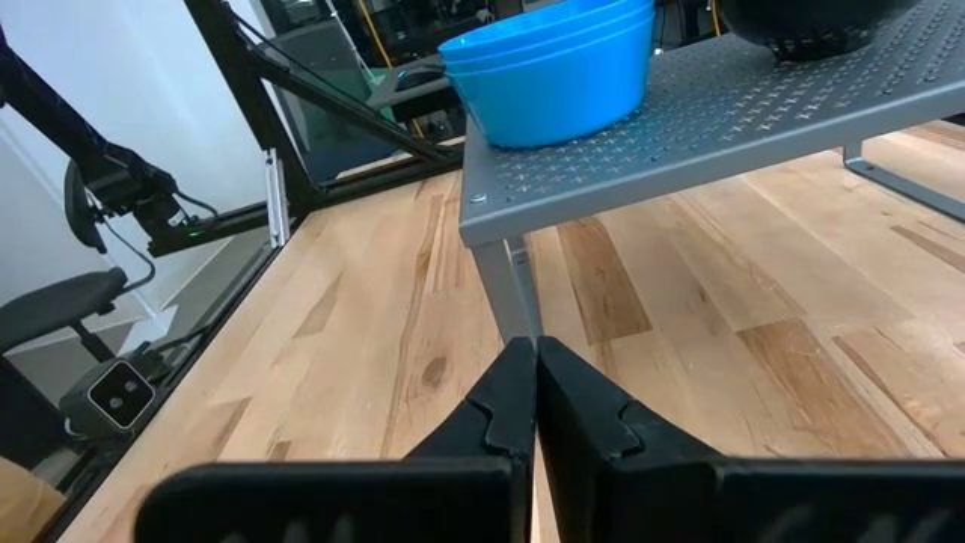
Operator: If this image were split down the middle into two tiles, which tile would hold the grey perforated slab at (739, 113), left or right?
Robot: Right.
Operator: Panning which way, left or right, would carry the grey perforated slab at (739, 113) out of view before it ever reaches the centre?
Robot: Left.
